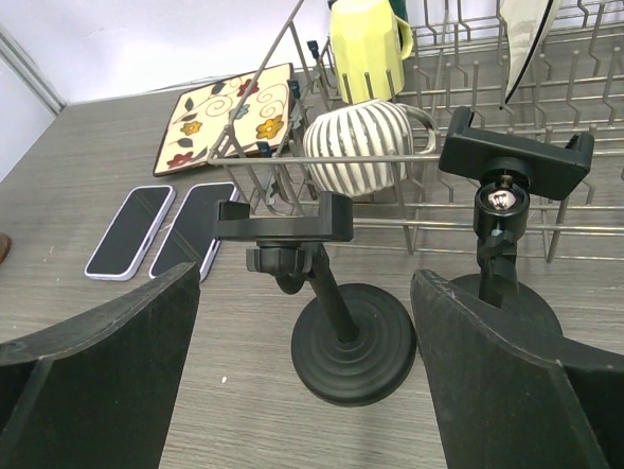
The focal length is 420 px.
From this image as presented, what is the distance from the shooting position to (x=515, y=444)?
2.98 inches

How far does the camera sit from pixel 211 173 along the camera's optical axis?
0.585 m

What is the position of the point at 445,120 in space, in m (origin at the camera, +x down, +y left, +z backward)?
(-0.139, -0.163, -0.504)

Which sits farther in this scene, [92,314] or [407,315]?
[407,315]

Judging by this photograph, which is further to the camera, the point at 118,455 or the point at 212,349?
the point at 212,349

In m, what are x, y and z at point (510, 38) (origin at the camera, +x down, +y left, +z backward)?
(-0.224, -0.228, -0.469)

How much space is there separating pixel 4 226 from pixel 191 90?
371 millimetres

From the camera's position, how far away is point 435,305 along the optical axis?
0.123 m

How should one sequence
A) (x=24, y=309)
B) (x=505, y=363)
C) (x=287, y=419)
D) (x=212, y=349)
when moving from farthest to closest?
1. (x=24, y=309)
2. (x=212, y=349)
3. (x=287, y=419)
4. (x=505, y=363)

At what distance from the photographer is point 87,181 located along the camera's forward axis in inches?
26.19

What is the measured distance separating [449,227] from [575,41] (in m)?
0.356

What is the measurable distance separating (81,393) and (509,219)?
0.661 ft

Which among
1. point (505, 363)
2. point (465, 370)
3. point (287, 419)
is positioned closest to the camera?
point (505, 363)

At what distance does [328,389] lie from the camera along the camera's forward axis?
1.135 feet

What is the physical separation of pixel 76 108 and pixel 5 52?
159mm

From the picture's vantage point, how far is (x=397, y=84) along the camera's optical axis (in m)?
0.501

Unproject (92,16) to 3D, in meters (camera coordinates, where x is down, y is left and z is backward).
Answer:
(-0.397, 0.400, -0.742)

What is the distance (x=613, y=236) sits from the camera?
1.205ft

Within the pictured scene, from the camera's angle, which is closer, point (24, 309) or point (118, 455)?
point (118, 455)

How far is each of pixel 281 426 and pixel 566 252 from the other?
29.5 cm

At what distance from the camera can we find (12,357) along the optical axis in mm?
66

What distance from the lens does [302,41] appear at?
70.1 cm

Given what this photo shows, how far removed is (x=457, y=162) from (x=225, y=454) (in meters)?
0.296
